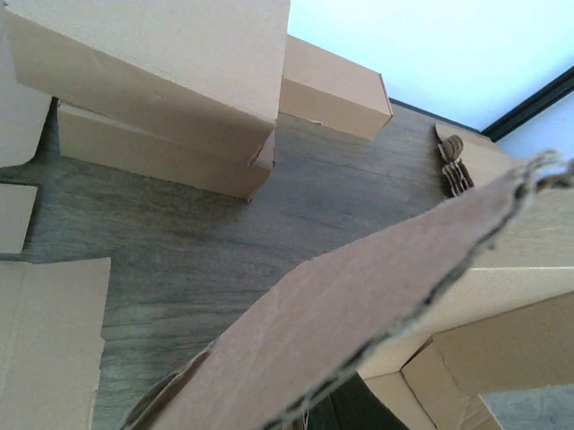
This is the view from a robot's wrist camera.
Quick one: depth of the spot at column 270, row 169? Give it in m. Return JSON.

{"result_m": 0.335}

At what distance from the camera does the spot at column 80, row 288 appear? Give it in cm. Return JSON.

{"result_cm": 26.1}

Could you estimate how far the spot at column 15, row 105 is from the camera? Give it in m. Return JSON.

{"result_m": 0.292}

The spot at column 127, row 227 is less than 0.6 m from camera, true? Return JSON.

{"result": true}

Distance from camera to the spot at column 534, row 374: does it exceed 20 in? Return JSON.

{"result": false}

